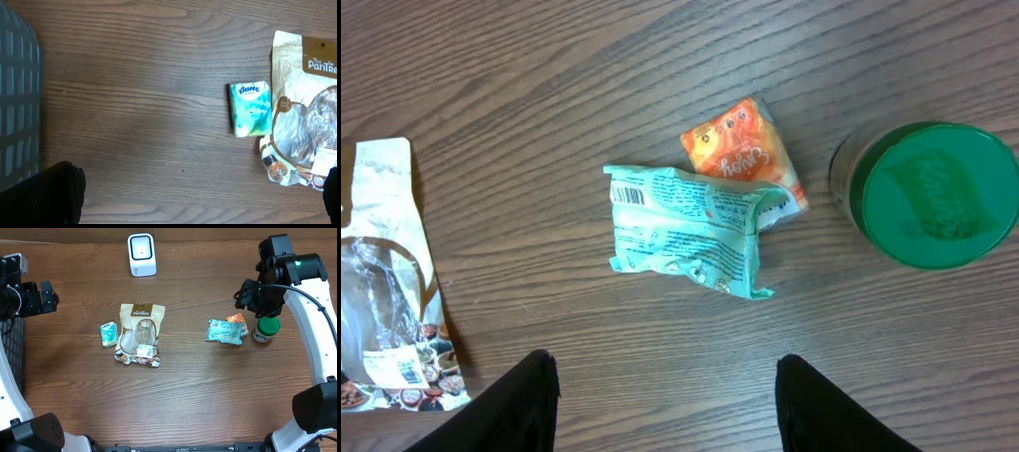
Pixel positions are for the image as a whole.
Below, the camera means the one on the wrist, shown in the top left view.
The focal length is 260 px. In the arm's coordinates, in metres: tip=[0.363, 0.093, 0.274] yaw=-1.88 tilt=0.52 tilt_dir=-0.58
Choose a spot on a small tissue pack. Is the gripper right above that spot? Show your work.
Small tissue pack: at (251, 108)
Spot straight below the gripper: (170, 117)
Gap right in the picture ≈ 0.109 m
Gap up in the picture ≈ 0.015 m
Picture right, in the arm's axes = (cos(yaw), sin(yaw)) = (cos(-1.88), sin(-1.88)) = (-0.304, -0.953)
Picture up, in the arm's axes = (-sin(yaw), cos(yaw)) = (0.953, -0.304)
Move = gap right × picture right + gap up × picture up = 0.109 × (-0.304, -0.953) + 0.015 × (0.953, -0.304) = (-0.019, -0.108) m
Target = tip + move = (0.363, 0.093) + (-0.019, -0.108) = (0.344, -0.015) m
Distance to move = √((-0.019)² + (-0.108)²) = 0.110 m
Lined up (within 0.02 m)? 0.110 ≥ 0.02, so no
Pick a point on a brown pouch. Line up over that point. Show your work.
Brown pouch: at (312, 108)
Spot straight below the gripper: (170, 117)
Gap right in the picture ≈ 0.203 m
Gap up in the picture ≈ 0.015 m
Picture right, in the arm's axes = (cos(yaw), sin(yaw)) = (cos(-1.88), sin(-1.88)) = (-0.304, -0.953)
Picture up, in the arm's axes = (-sin(yaw), cos(yaw)) = (0.953, -0.304)
Move = gap right × picture right + gap up × picture up = 0.203 × (-0.304, -0.953) + 0.015 × (0.953, -0.304) = (-0.047, -0.198) m
Target = tip + move = (0.363, 0.093) + (-0.047, -0.198) = (0.316, -0.105) m
Distance to move = √((-0.047)² + (-0.198)²) = 0.204 m
Lined up before the move (within 0.02 m)? 0.204 ≥ 0.02, so no
